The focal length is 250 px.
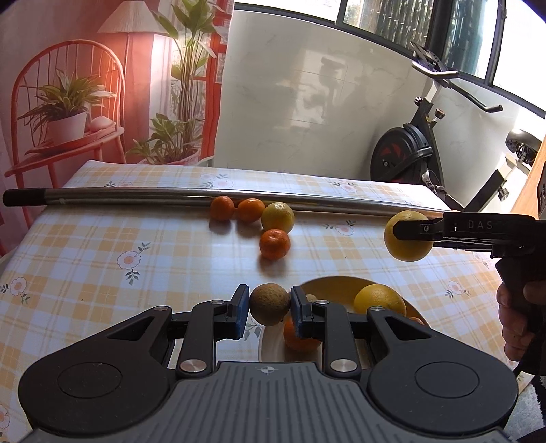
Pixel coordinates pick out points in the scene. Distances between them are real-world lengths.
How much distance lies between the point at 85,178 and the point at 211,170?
26.7 cm

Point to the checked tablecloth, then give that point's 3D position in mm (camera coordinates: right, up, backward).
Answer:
(102, 259), at (-207, -36, -270)

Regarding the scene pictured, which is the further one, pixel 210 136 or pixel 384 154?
pixel 384 154

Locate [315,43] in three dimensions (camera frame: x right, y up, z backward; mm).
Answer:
(260, 1028, -1108)

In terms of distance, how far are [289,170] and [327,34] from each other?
0.91m

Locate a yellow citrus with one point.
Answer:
(379, 300)

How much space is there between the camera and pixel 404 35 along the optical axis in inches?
48.05

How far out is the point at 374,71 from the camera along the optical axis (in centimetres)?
122.9

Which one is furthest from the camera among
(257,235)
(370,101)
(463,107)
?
(370,101)

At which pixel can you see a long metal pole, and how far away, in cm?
(205, 196), 37.7 cm

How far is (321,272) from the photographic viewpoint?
323 mm

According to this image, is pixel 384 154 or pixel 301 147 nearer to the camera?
pixel 384 154

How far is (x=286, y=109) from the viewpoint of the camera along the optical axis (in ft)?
4.43

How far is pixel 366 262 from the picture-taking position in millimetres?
351

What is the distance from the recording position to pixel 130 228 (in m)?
0.32

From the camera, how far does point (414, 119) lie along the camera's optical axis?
1122mm

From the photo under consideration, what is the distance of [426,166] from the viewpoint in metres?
1.08

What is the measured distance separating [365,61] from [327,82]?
0.29 metres

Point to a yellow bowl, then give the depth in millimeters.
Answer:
[328,282], 276 millimeters

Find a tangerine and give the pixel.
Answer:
(301, 342)

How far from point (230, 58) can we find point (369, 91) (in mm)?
852

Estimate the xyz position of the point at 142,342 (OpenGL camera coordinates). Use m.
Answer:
(-0.040, -0.035, -0.068)

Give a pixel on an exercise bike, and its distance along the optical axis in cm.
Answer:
(410, 150), 115.4 cm
